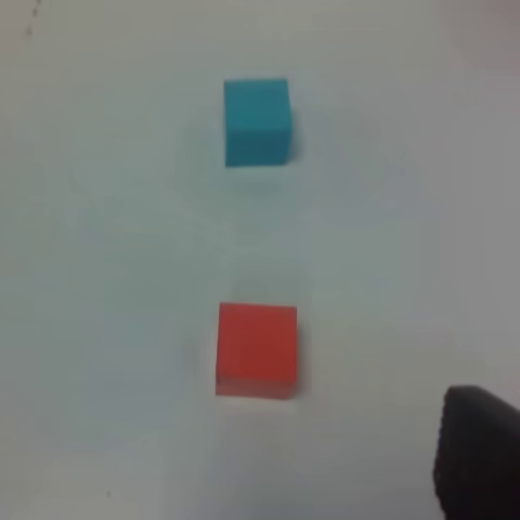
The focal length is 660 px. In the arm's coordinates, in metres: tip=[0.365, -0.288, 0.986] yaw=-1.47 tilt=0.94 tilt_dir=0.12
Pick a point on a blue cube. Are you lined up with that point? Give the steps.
Blue cube: at (257, 120)
Spot straight below the gripper: below the image
Gap right in the image ≈ 0.049 m
Gap up in the image ≈ 0.239 m
Image right, in the arm's axes = (cos(yaw), sin(yaw)) = (cos(-1.47), sin(-1.47)) = (0.101, -0.995)
Image up, in the arm's axes = (-sin(yaw), cos(yaw)) = (0.995, 0.101)
Move = gap right × image right + gap up × image up = 0.049 × (0.101, -0.995) + 0.239 × (0.995, 0.101) = (0.243, -0.025) m
Goal = tip + move = (0.365, -0.288) + (0.243, -0.025) = (0.608, -0.313) m
Length of the move = √(0.243² + (-0.025)²) = 0.244 m
Lined up (within 0.02 m)? 0.244 ≥ 0.02, so no
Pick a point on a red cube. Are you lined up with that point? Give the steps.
Red cube: at (257, 349)
Spot straight below the gripper: below the image
Gap right in the image ≈ 0.039 m
Gap up in the image ≈ 0.091 m
Image right, in the arm's axes = (cos(yaw), sin(yaw)) = (cos(-1.47), sin(-1.47)) = (0.101, -0.995)
Image up, in the arm's axes = (-sin(yaw), cos(yaw)) = (0.995, 0.101)
Move = gap right × image right + gap up × image up = 0.039 × (0.101, -0.995) + 0.091 × (0.995, 0.101) = (0.094, -0.030) m
Goal = tip + move = (0.365, -0.288) + (0.094, -0.030) = (0.459, -0.318) m
Length of the move = √(0.094² + (-0.030)²) = 0.099 m
Lined up (within 0.02 m)? 0.099 ≥ 0.02, so no
